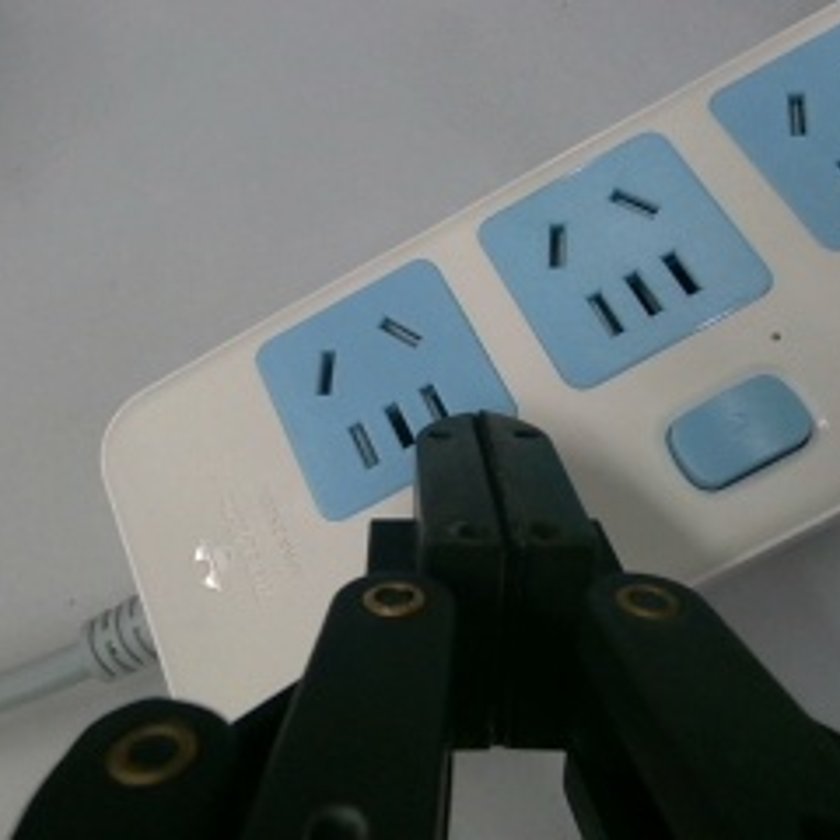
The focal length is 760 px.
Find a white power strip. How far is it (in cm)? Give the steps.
Pixel: (635, 330)
Endpoints: (541, 168), (741, 560)
Span in the image = √((741 - 541)² + (560 - 168)²) = 440 px
Real span ≈ 6.9 cm
Depth = focal length · real span / span in the image = 760 · 6.9 / 440 = 11.9 cm
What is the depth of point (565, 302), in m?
0.118
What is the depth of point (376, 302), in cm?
12.6
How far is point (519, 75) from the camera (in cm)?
16.8
